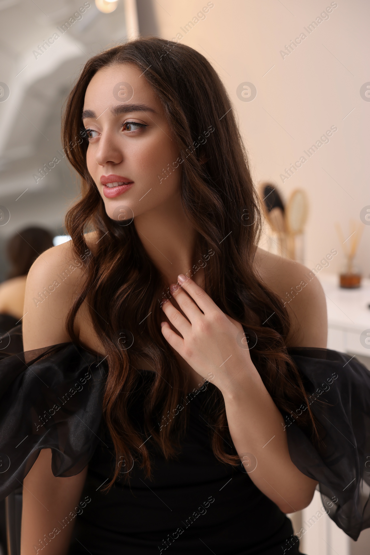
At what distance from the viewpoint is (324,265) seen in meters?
1.80

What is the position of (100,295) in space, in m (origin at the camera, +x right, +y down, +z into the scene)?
(-0.16, 0.03, 0.76)

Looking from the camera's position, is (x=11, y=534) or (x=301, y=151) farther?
(x=301, y=151)

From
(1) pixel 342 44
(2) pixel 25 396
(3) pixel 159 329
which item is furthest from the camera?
(1) pixel 342 44

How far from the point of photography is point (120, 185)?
0.67 metres

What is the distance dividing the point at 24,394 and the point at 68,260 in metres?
0.25

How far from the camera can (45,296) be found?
0.73 meters

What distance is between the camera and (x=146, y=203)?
69 cm

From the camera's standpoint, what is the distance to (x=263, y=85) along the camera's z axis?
1.68 metres

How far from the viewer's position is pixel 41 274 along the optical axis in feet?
2.43

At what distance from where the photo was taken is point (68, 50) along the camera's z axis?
172 cm

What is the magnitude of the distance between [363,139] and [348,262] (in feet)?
1.57

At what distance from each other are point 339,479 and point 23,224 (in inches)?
63.5

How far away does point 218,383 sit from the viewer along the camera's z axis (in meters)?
0.65

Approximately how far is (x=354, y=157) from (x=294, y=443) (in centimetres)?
124

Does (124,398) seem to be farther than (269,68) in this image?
No

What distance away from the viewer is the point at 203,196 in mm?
732

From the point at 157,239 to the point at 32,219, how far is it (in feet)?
3.99

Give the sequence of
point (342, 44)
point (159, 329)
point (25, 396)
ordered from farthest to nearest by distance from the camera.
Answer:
point (342, 44) → point (159, 329) → point (25, 396)

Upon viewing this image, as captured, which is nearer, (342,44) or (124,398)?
(124,398)

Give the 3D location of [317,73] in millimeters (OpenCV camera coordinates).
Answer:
(519, -801, 1550)

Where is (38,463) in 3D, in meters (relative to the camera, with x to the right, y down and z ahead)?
(-0.26, 0.33, 0.70)

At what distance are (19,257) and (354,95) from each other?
153 centimetres
